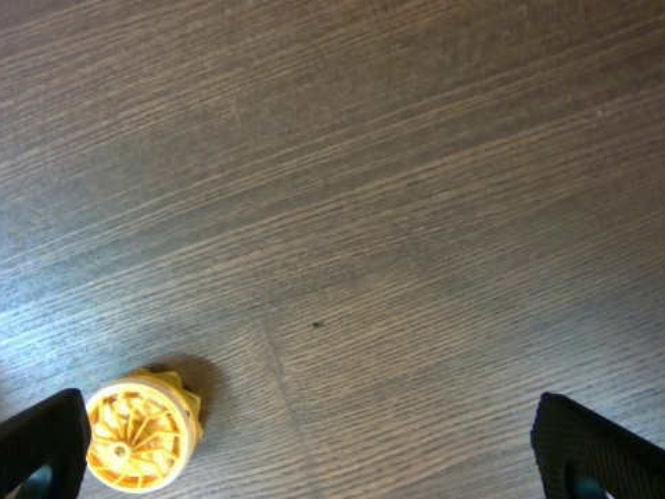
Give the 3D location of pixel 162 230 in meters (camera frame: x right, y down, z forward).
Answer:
(-0.082, -0.009, 0.215)

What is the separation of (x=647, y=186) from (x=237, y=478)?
0.791ft

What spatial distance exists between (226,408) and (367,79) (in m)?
0.17

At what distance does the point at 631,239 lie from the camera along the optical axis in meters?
0.22

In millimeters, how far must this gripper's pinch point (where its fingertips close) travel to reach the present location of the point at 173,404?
123

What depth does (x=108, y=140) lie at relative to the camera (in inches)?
8.39

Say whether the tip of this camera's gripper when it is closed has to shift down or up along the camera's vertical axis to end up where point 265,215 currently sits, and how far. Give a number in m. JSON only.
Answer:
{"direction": "up", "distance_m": 0.051}

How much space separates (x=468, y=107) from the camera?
0.700ft

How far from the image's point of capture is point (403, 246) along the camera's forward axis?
0.21 metres

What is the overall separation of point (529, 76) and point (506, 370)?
139 millimetres

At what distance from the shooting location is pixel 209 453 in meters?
0.22

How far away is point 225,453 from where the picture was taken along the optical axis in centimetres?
21.8

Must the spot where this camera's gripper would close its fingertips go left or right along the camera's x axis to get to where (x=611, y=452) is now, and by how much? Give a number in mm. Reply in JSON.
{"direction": "right", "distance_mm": 48}

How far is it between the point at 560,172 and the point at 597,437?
0.17 meters

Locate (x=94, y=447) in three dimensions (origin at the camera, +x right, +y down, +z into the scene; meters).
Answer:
(-0.105, 0.087, 0.193)

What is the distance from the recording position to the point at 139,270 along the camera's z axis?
0.21m

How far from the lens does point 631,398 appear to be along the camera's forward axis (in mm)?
219

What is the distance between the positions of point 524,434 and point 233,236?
169mm

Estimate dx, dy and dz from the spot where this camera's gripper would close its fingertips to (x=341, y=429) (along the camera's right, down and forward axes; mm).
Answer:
(8, 52, 123)

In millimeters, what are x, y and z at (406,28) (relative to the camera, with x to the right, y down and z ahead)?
(35, -104, 212)

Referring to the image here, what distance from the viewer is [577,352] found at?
21.8cm

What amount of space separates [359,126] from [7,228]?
180 mm
